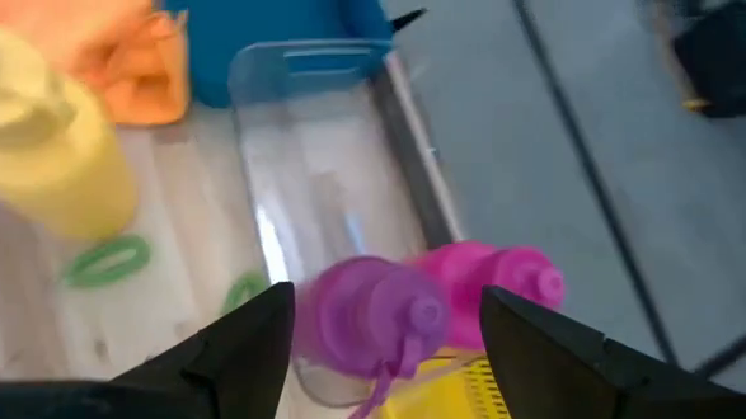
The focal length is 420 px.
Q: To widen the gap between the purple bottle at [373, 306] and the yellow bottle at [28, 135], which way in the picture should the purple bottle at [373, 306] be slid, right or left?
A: right
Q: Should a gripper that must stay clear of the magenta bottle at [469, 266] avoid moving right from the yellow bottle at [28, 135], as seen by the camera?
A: yes
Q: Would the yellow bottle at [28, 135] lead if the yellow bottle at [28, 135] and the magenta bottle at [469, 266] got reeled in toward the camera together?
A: yes
